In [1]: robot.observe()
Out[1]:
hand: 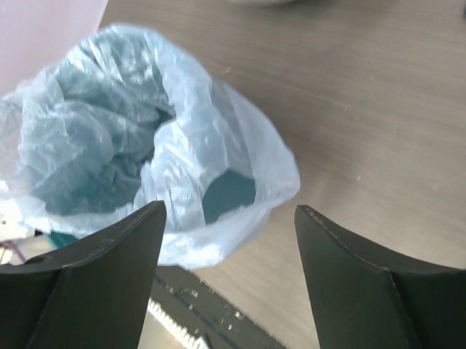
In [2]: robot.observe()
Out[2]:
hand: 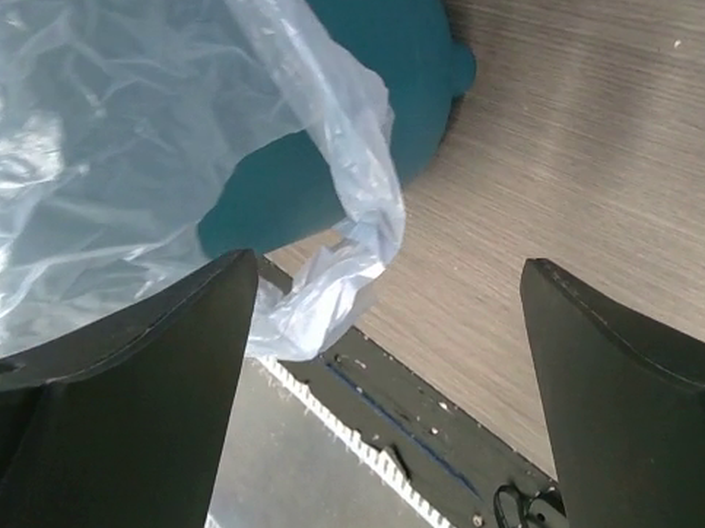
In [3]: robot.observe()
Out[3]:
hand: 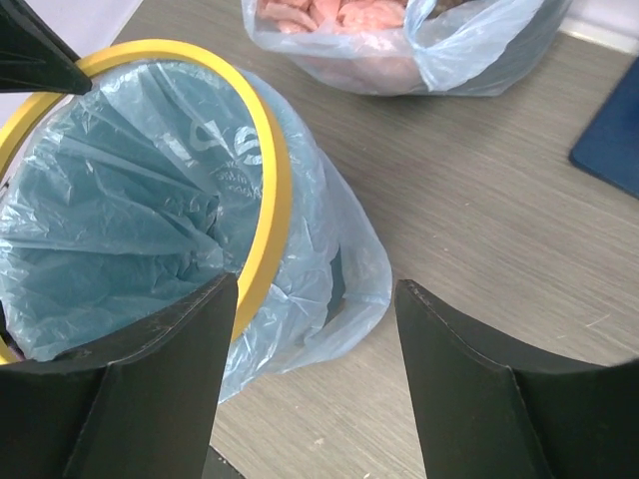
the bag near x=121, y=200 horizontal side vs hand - Left
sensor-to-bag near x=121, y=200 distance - 14 inches
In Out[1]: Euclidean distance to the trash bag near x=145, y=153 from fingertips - 13 inches
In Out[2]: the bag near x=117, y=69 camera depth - 7 inches
